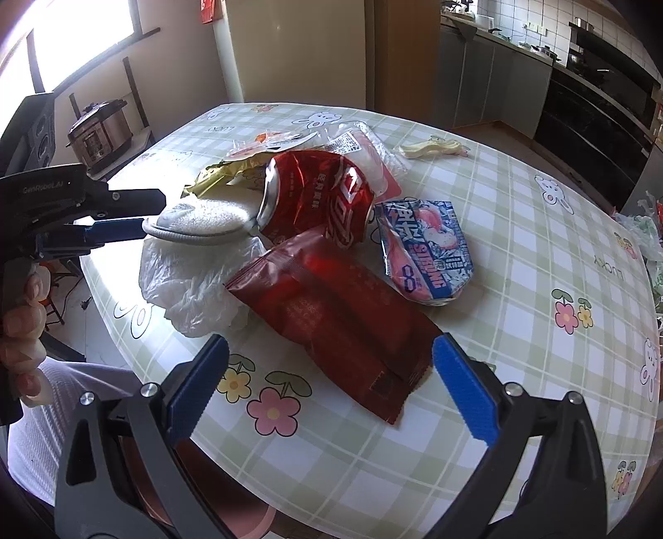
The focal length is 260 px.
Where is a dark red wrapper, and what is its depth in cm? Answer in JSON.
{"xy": [340, 324], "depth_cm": 15.9}
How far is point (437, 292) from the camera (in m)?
0.192
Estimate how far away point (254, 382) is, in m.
0.181
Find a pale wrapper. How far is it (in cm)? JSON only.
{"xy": [431, 149], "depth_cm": 35.4}
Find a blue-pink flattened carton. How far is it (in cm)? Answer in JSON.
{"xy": [423, 249], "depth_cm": 22.1}
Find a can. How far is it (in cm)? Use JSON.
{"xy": [319, 199], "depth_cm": 21.3}
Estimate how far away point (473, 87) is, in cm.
110.6
